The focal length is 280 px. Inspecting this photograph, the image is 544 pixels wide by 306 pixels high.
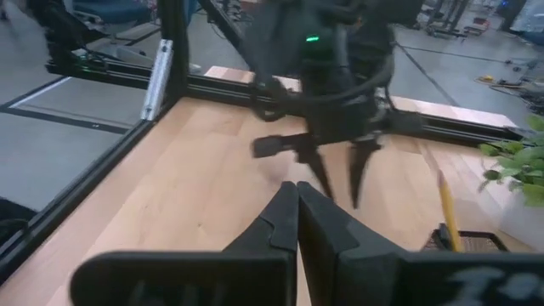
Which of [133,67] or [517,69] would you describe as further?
[517,69]

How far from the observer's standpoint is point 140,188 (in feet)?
1.141

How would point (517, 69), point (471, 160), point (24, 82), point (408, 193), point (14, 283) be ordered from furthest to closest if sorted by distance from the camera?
point (517, 69) → point (24, 82) → point (471, 160) → point (408, 193) → point (14, 283)

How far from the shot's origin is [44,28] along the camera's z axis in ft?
1.655

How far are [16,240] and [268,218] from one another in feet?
1.056

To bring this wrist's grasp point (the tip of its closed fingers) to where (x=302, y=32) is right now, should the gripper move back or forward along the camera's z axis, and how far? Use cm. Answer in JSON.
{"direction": "forward", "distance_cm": 10.7}

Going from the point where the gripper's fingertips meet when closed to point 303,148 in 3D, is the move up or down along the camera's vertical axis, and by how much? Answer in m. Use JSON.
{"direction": "up", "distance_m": 0.023}

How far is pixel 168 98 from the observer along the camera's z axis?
536 mm

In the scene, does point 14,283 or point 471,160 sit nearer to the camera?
point 14,283

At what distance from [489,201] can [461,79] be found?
382.2 centimetres

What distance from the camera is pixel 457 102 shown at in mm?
2853

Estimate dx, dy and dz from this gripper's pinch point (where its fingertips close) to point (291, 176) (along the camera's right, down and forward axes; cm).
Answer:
(1.8, 1.6, 29.1)

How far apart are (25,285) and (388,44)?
0.385 metres

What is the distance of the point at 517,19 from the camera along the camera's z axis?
12.861ft

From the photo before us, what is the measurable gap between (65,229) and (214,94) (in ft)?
1.135

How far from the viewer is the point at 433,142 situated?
20.87 inches

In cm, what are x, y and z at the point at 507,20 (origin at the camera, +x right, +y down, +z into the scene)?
(346.5, -193.0, 401.6)

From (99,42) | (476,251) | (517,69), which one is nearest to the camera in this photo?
(476,251)

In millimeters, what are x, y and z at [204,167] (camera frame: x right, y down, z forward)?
(-97, 21, 394)

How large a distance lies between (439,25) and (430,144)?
480.5 centimetres

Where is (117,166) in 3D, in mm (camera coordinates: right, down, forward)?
(-212, 19, 376)

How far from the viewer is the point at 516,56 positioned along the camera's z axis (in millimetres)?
3826

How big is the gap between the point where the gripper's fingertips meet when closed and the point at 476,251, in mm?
190

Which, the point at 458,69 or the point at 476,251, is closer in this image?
the point at 476,251

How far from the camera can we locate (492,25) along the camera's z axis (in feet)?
13.536

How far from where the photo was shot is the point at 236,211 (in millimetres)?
335

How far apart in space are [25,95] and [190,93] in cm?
224.1
